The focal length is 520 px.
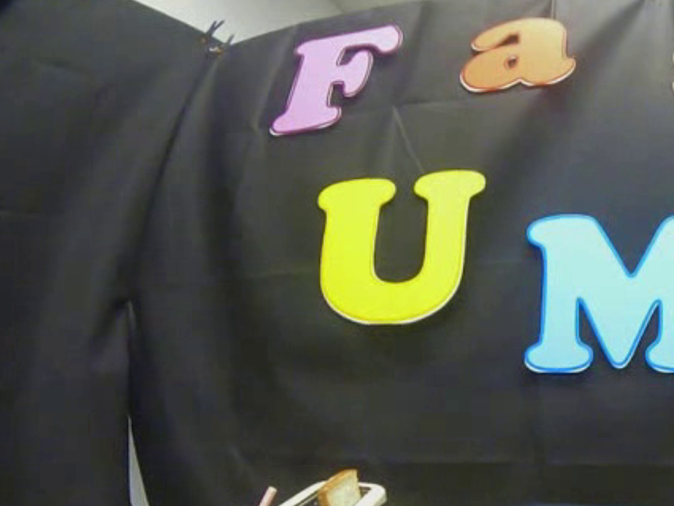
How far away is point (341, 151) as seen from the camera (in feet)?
3.79

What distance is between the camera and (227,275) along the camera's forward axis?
46.39 inches

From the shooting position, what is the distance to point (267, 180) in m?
1.22

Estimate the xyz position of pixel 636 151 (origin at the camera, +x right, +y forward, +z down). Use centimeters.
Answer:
(52.8, 86.2, -24.8)

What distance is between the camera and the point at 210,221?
1.26 meters

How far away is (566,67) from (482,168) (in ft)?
1.08

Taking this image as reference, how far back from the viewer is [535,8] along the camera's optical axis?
109.4 centimetres

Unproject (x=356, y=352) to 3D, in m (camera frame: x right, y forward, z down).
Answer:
(0.036, 0.974, 0.211)

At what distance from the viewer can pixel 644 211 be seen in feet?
2.68

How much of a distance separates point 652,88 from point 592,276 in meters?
0.49

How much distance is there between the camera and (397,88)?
1.16 meters

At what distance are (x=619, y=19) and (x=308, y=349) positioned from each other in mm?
1045

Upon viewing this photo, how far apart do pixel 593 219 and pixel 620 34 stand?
540mm

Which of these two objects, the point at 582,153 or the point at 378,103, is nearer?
the point at 582,153

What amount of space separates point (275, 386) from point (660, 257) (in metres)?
0.79

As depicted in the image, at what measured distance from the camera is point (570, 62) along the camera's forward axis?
3.270 feet

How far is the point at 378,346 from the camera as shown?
0.96 meters

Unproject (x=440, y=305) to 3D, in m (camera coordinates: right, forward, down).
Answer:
(0.189, 0.928, 0.110)

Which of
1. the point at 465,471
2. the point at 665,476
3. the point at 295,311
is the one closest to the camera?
the point at 665,476

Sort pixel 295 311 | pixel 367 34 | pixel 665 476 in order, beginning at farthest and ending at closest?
pixel 367 34 → pixel 295 311 → pixel 665 476

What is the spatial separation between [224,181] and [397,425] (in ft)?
2.61

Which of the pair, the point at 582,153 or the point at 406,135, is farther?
the point at 406,135

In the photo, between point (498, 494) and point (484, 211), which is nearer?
point (498, 494)
